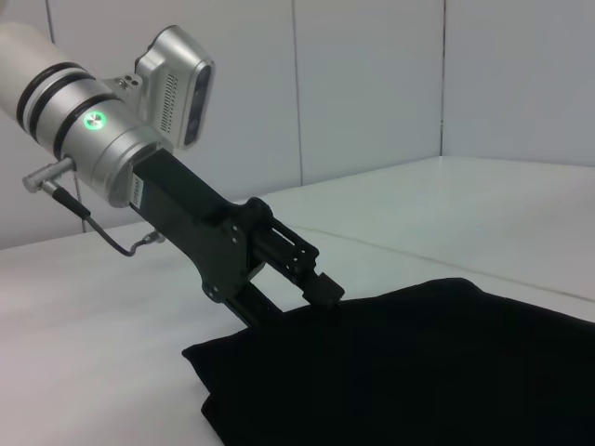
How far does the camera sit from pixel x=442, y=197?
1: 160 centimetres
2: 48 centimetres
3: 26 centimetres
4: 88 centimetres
4
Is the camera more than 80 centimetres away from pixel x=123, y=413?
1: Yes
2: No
2
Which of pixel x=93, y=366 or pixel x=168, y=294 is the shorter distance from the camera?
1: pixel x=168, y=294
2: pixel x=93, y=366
2
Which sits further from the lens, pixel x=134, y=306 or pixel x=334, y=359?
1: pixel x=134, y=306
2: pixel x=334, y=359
1
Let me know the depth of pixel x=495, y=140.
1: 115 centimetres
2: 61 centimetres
1
